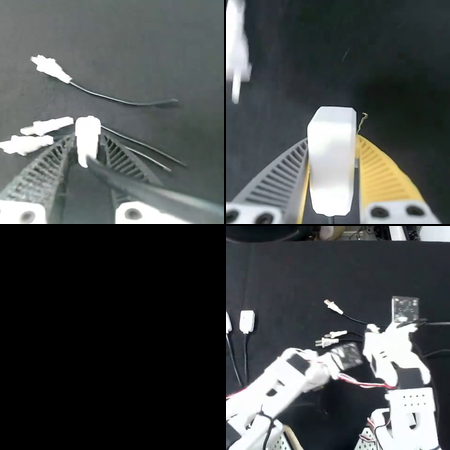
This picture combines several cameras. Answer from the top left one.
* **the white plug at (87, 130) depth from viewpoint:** 12.6 centimetres
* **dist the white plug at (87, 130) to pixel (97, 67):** 14.6 centimetres
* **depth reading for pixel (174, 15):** 26.8 centimetres
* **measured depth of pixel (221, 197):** 20.2 centimetres
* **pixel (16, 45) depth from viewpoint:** 27.9 centimetres
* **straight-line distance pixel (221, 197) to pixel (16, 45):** 29.4 centimetres
